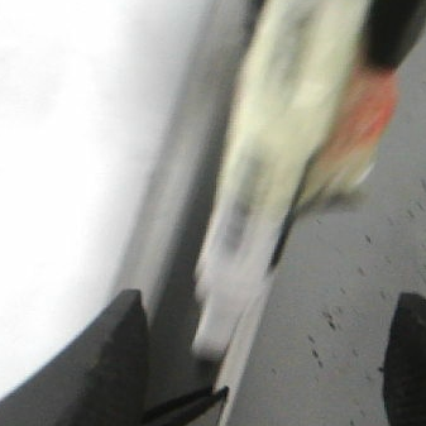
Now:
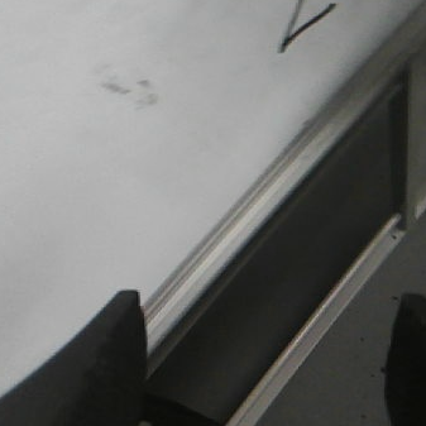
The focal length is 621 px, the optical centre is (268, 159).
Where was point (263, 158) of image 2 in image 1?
[121, 230]
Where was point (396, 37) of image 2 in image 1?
[218, 28]
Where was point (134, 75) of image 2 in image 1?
out of view
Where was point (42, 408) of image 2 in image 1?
on the gripper
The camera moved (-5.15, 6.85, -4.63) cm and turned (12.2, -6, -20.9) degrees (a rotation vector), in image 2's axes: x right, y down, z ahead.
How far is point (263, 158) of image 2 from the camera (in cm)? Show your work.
Match in image 1: (121, 230)
Lens distortion: small
With the camera's turn undone = (121, 230) rotated by (-12.2, 6, 20.9) degrees = (143, 316)
Parallax in y = 316 - 158 = 158 px
Pixels from centre = 316 - 159 = 157 px
Depth = (focal length * move down - pixels from centre * move ahead) / parallax = (621 * 6.85 - 157 * (-4.63)) / 158 = (4253.85 - (-726.91)) / 158 = 4980.76 / 158 = 31.5 cm
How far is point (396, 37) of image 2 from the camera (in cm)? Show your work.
Match in image 1: (218, 28)
Lens distortion: small
With the camera's turn undone = (218, 28) rotated by (-12.2, 6, 20.9) degrees = (308, 162)
Parallax in y = 162 - 37 = 125 px
Pixels from centre = 162 - 159 = 3 px
Depth = (focal length * move down - pixels from centre * move ahead) / parallax = (621 * 6.85 - 3 * (-4.63)) / 125 = (4253.85 - (-13.89)) / 125 = 4267.74 / 125 = 34.1 cm
